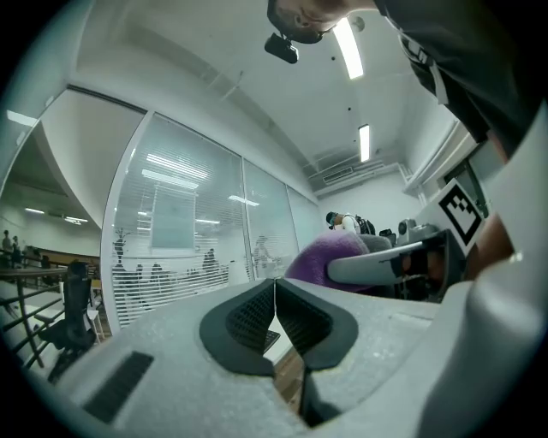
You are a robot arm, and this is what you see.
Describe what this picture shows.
A fisheye view from a gripper shows its dark jaws in front of a fuzzy purple item, with a person leaning in at the upper right, a black-and-white square marker, and an indoor space with glass partitions, blinds and ceiling lights.
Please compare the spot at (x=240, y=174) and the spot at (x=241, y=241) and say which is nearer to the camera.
The spot at (x=241, y=241)
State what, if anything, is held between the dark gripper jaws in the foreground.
The dark jaws in the foreground don't appear to be holding anything.
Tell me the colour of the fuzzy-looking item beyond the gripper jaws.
The fuzzy-looking item is purple.
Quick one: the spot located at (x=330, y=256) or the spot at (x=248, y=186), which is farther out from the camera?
The spot at (x=248, y=186)
